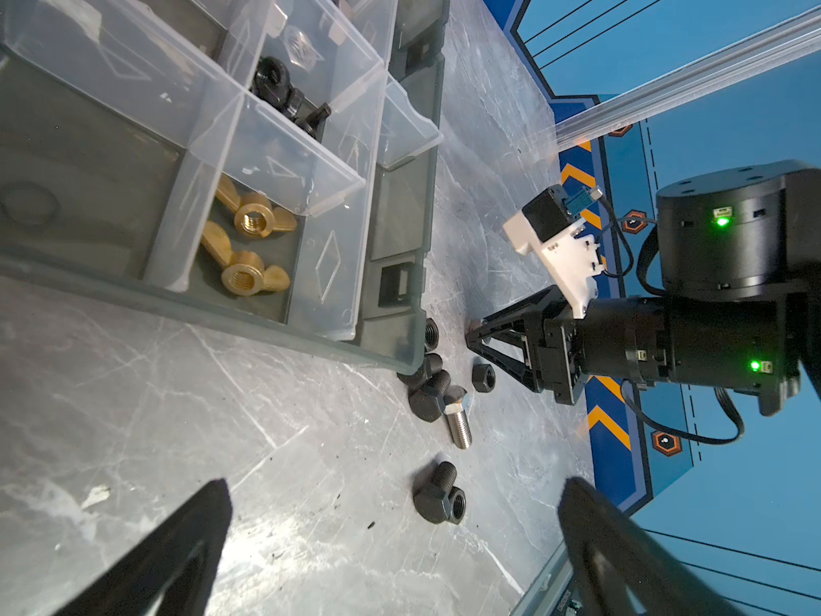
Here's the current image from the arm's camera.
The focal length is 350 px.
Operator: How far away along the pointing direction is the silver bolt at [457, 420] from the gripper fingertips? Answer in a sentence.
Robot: The gripper's remaining advance to be level with the silver bolt at [457, 420] is 15.4 cm.
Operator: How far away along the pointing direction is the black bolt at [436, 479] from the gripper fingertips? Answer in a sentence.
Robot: The gripper's remaining advance to be level with the black bolt at [436, 479] is 11.7 cm.
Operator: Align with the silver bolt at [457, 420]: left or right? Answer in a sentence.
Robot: To reach the silver bolt at [457, 420], the hand has to go right.
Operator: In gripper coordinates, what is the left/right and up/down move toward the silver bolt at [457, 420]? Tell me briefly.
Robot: You'd move 5.3 cm to the right and 12.5 cm down.
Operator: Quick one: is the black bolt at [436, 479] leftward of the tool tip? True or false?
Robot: false
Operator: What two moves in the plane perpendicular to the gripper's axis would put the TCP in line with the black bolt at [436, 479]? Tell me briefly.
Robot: You'd move 3.2 cm to the right and 14.5 cm down.
